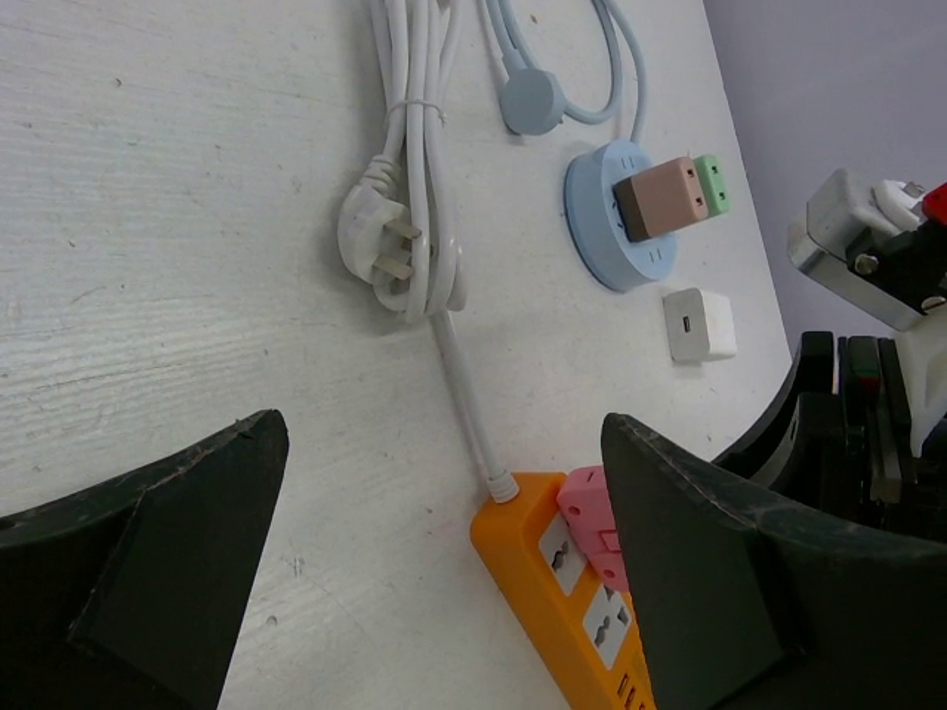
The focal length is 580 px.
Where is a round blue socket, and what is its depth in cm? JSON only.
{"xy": [623, 262], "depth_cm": 37.5}
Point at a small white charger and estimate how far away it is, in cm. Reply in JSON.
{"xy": [699, 317], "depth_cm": 44.4}
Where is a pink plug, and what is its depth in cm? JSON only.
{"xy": [583, 502], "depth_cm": 26.3}
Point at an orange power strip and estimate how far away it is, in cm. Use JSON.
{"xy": [580, 624], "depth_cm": 27.5}
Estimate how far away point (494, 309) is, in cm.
31.7
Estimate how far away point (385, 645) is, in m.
0.235
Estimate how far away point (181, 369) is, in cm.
19.7
